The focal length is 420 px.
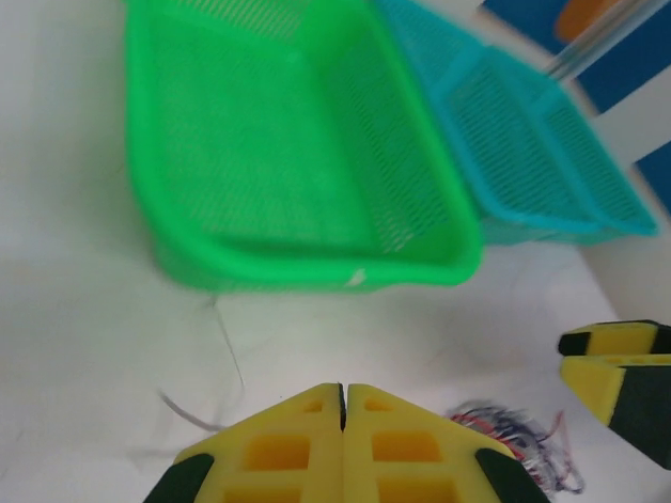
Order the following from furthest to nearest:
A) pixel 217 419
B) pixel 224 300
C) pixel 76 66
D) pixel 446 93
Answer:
1. pixel 446 93
2. pixel 76 66
3. pixel 224 300
4. pixel 217 419

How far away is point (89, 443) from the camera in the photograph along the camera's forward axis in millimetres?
211

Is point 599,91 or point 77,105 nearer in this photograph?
point 77,105

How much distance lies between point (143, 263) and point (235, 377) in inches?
3.74

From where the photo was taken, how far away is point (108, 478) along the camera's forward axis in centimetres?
20.8

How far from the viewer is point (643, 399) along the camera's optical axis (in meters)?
0.22

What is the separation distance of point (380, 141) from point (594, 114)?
23.12 inches

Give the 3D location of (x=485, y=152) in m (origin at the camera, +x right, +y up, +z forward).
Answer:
(0.221, 0.146, 0.614)

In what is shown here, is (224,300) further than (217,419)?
Yes

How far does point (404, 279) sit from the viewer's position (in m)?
0.26

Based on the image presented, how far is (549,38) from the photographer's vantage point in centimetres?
74.2

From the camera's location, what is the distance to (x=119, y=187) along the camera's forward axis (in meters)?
0.29

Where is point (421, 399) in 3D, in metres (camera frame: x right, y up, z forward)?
(0.072, -0.123, 0.348)

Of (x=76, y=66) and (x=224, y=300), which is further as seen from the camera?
(x=76, y=66)

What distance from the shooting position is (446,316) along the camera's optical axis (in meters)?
0.42

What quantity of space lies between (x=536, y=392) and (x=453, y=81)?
46.7 cm

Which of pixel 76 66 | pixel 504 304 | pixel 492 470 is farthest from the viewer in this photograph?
pixel 504 304

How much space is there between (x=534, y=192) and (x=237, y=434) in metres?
0.58

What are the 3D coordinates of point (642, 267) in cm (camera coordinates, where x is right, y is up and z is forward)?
(51.8, -2.7, 69.8)

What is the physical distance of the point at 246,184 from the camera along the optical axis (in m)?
0.35

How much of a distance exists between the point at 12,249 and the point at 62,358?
2.72 inches

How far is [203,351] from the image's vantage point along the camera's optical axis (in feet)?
0.87

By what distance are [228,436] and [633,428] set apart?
9.78 inches
